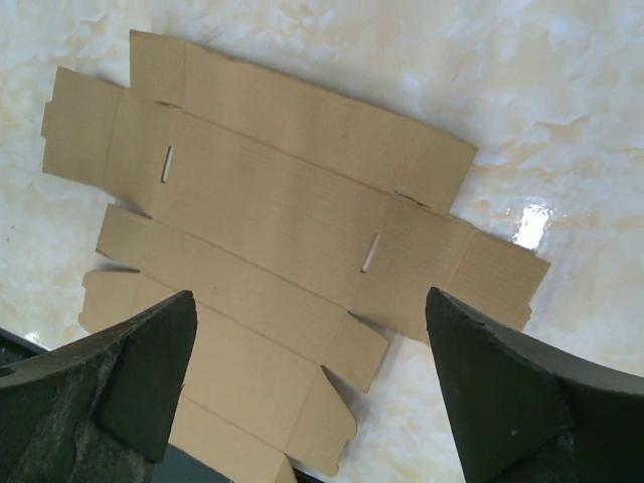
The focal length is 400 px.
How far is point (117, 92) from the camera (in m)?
0.311
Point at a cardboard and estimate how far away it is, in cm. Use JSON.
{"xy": [269, 180], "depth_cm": 29.0}
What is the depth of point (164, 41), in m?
0.280
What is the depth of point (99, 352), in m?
0.086
